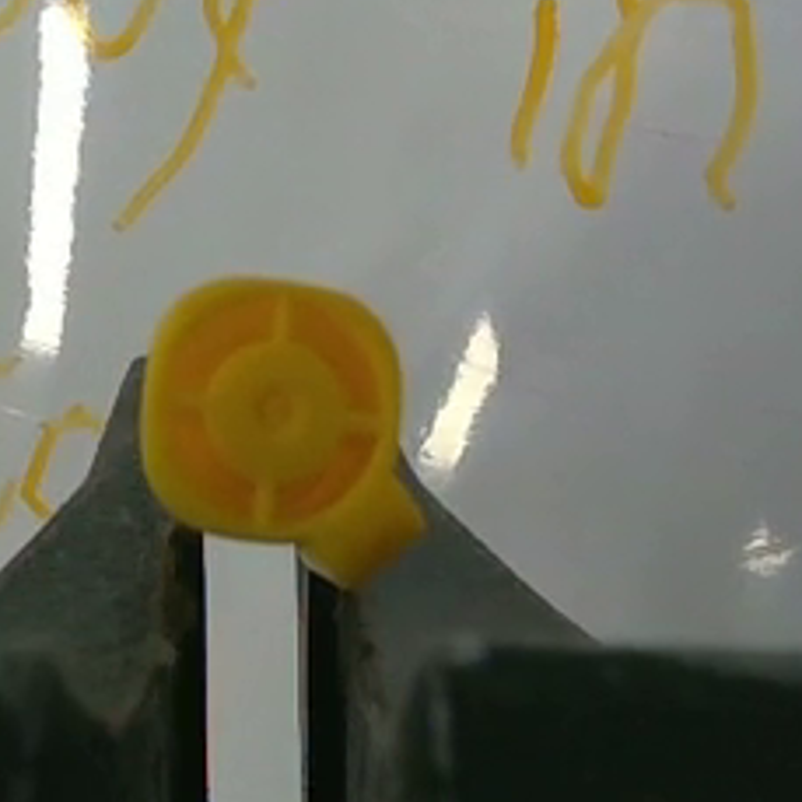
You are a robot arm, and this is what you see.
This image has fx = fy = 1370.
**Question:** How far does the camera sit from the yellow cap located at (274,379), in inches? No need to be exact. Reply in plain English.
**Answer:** The yellow cap located at (274,379) has a depth from the camera of 3 in.

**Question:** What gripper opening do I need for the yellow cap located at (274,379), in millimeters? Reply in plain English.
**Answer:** From the image, the width of the yellow cap located at (274,379) is estimated at 15 mm.

